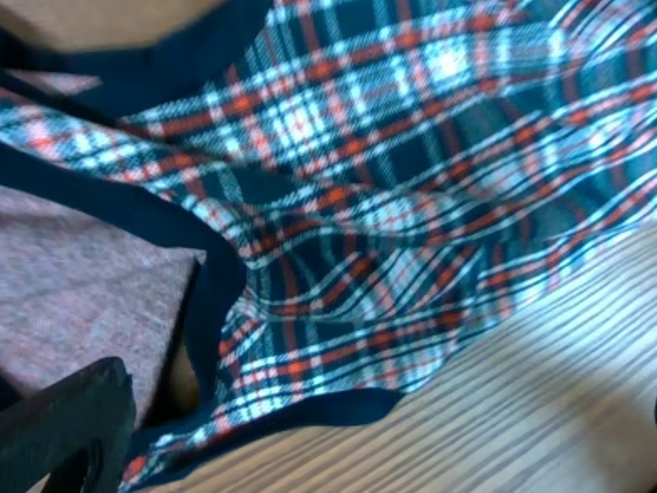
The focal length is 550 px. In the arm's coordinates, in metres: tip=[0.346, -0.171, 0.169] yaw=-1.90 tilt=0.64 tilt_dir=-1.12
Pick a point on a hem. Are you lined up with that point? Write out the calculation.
Hem: pixel (359, 406)
Going straight down, the gripper lands at: (223, 260)
Error right in the image: about 0.072 m
Error up in the image: about -0.084 m
Image right, in the arm's axes = (cos(yaw), sin(yaw)) = (cos(-1.90), sin(-1.90)) = (-0.323, -0.946)
Image up, in the arm's axes = (-sin(yaw), cos(yaw)) = (0.946, -0.323)
Move = error right * image right + error up * image up = 0.072 * (-0.323, -0.946) + (-0.084) * (0.946, -0.323) = (-0.103, -0.041) m
New position = tip + move = (0.346, -0.171) + (-0.103, -0.041) = (0.243, -0.212) m
Distance to move = sqrt((-0.103)^2 + (-0.041)^2) = 0.111 m
Lined up (within 0.02 m)? 0.111 >= 0.02, so no
